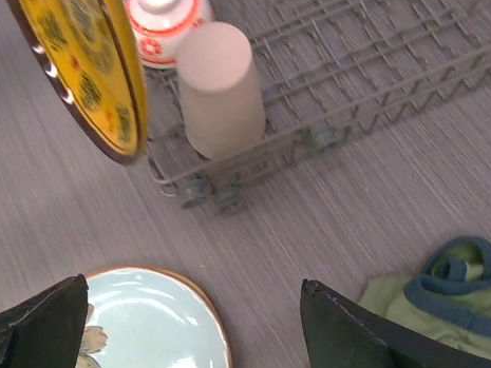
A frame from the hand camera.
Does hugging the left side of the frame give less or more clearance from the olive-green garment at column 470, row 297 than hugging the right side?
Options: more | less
more
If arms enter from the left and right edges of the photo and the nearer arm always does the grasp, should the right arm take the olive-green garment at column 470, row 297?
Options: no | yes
yes
